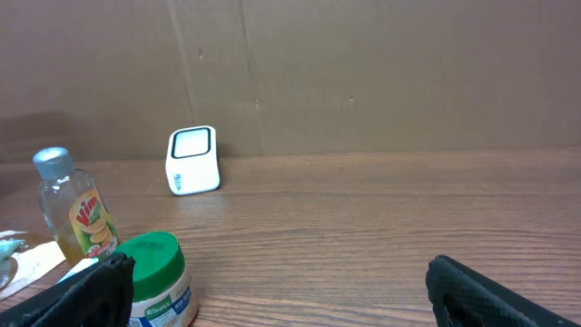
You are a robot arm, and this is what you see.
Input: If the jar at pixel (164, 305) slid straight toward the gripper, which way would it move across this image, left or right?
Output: Right.
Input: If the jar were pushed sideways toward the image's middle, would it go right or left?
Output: Right.
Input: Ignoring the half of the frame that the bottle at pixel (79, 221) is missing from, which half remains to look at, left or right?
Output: Left.
